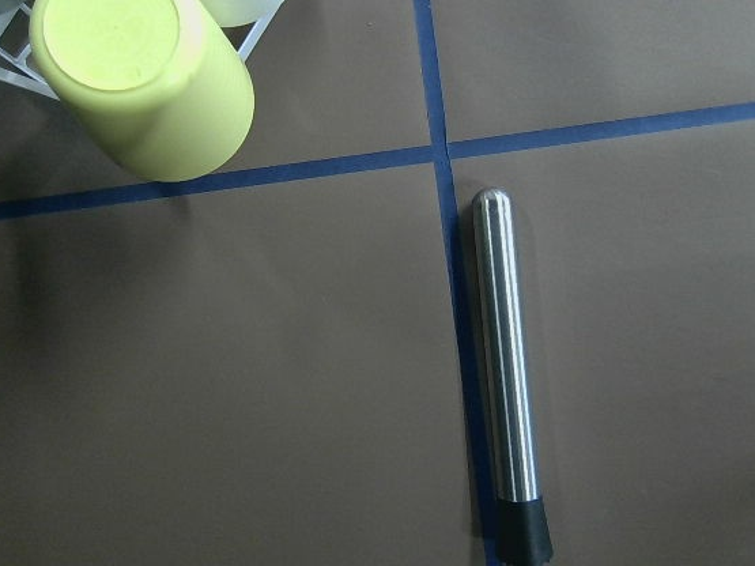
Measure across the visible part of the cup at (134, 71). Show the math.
Actual size ~ 5.7 cm
Opposite edges: (76, 115), (209, 16)
Size in pixels = sqrt((209 - 76)**2 + (115 - 16)**2) = 166 px
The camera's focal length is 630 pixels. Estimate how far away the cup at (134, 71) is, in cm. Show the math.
Distance = focal length * actual size / size in pixels = 630 * 5.7 / 166 = 21.6 cm
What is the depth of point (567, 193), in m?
0.364
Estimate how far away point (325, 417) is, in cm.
36.7
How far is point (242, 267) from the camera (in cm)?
36.6
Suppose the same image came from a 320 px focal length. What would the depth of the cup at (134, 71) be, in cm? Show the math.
Distance = focal length * actual size / size in pixels = 320 * 5.7 / 166 = 11.0 cm
